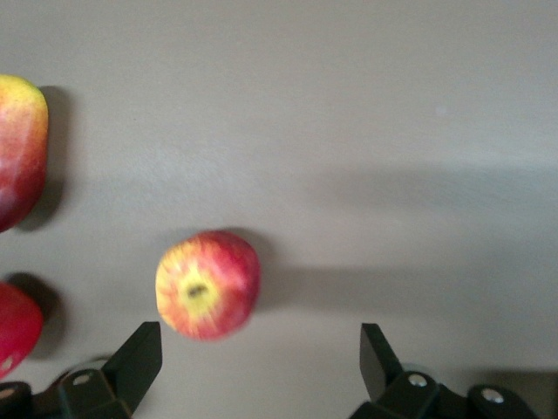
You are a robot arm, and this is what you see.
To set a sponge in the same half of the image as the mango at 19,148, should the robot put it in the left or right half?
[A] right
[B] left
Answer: [B] left
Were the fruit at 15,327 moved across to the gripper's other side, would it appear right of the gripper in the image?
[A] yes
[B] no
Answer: [A] yes
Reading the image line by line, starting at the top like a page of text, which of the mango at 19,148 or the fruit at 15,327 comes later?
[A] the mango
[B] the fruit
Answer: [B] the fruit
